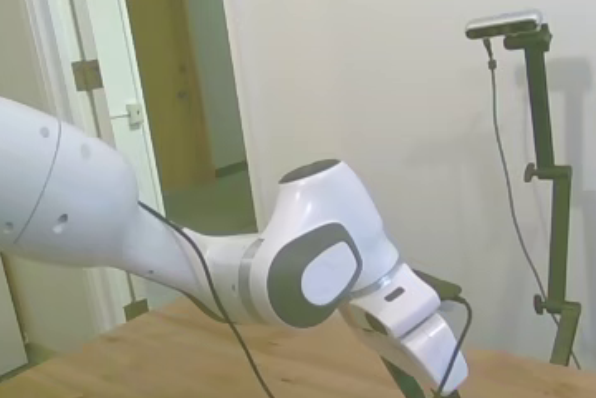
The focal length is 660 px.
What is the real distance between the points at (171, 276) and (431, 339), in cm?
26.3
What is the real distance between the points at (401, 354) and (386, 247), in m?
0.12
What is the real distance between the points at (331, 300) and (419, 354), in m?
0.11
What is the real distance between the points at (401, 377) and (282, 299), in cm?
27.1
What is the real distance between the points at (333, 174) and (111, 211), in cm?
23.8
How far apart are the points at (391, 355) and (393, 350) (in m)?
0.02
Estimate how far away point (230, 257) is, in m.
0.65
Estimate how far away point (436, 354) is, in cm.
63.9
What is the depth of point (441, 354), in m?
0.64
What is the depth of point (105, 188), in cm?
48.4
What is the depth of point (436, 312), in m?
0.65
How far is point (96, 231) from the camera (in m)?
0.48
